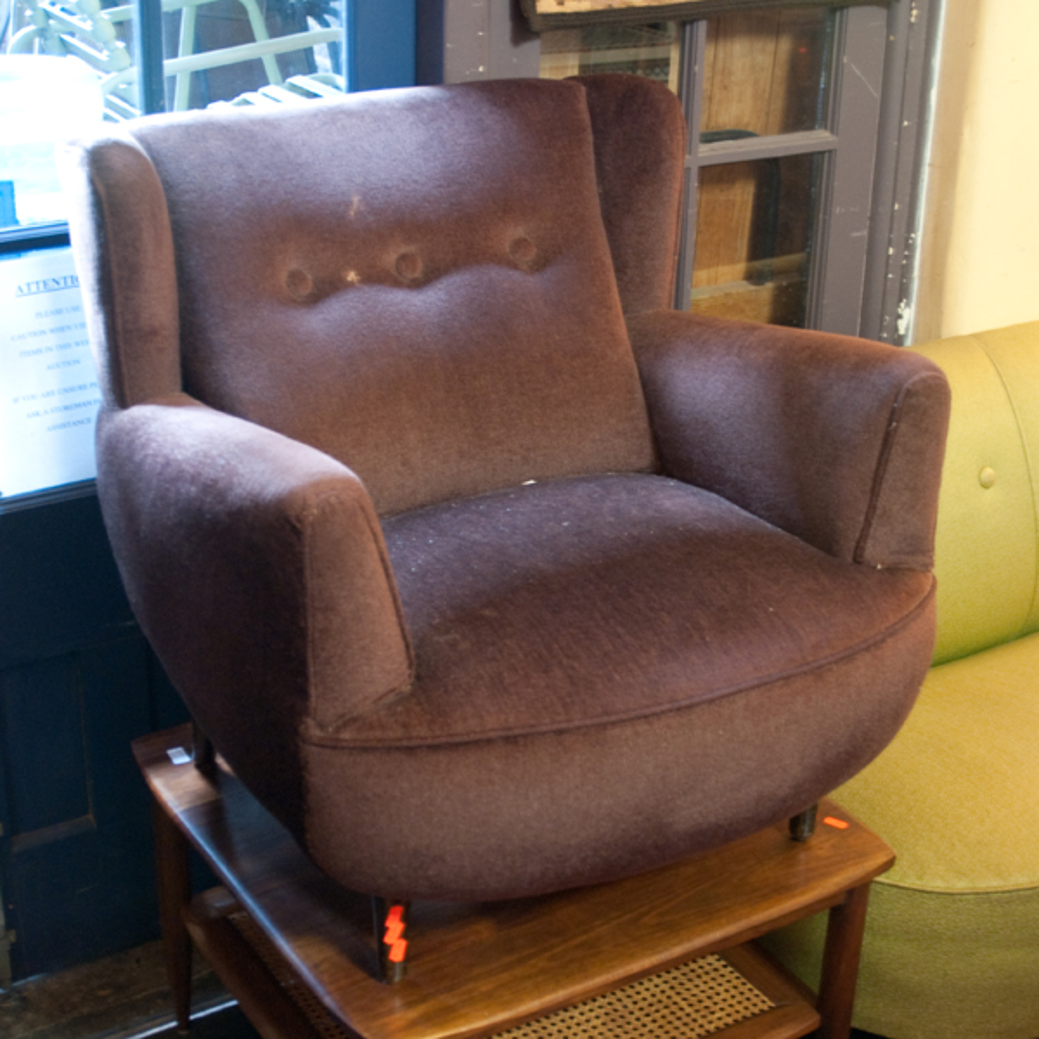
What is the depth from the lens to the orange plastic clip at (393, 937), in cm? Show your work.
Edge pixels: (392, 905), (397, 963)
Actual size parallel to the image plane ≈ 4.6 cm
Size in the image = √((397 − 392)² + (963 − 905)²) = 58 px
Focal length ≈ 1270 px
Distance = focal length × actual size / size in the image = 1270 × 4.6 / 58 = 100.7 cm
